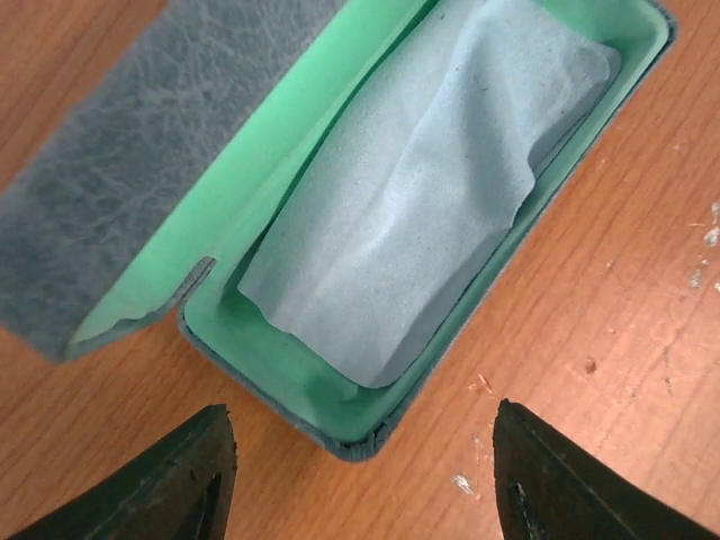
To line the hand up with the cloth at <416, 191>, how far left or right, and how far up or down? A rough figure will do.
right: 16 millimetres; up: 37 millimetres
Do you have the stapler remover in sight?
no
